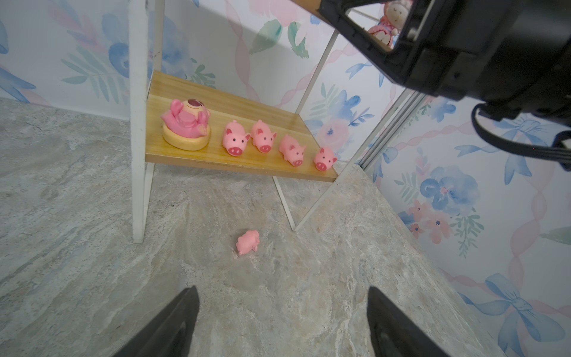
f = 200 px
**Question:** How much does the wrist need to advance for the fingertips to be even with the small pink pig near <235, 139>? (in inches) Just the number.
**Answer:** 7.3

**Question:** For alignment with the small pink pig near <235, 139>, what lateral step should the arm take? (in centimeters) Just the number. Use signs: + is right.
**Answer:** -5.8

